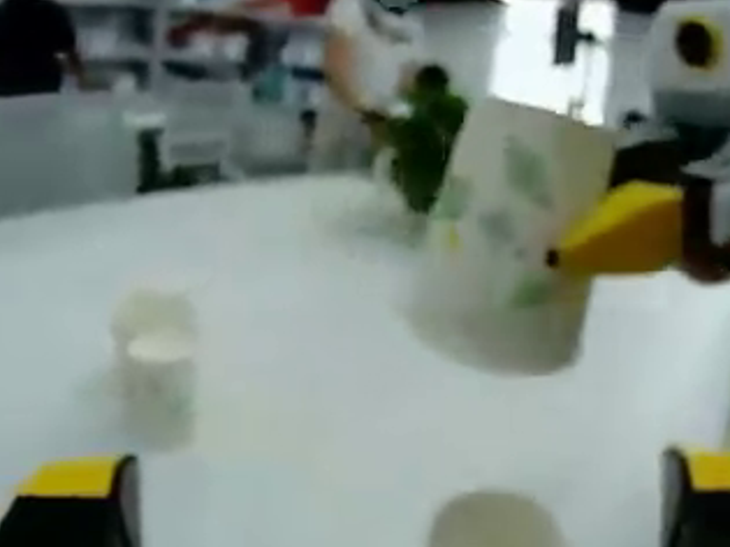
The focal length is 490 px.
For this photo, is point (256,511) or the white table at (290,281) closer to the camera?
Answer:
point (256,511)
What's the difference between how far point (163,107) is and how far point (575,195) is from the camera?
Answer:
roughly 2.638 meters
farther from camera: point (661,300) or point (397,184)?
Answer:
point (397,184)
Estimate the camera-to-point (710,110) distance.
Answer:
roughly 0.185 meters
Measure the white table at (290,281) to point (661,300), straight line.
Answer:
roughly 0.641 meters
